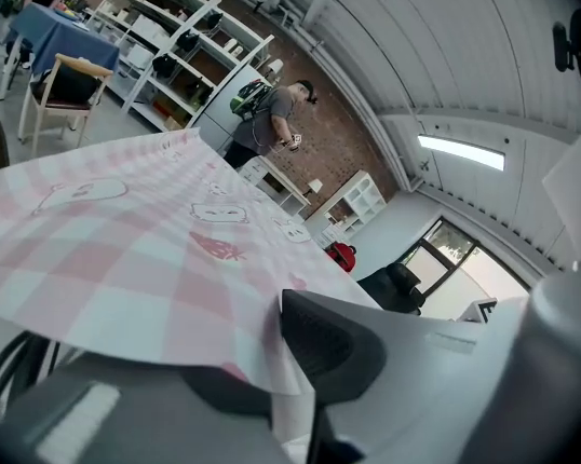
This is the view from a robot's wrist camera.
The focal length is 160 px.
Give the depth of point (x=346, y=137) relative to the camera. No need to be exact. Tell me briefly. Depth: 262 cm.
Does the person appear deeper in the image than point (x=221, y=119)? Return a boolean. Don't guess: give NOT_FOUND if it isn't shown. False
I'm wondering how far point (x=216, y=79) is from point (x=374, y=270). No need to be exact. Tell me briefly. Close to 434 cm.
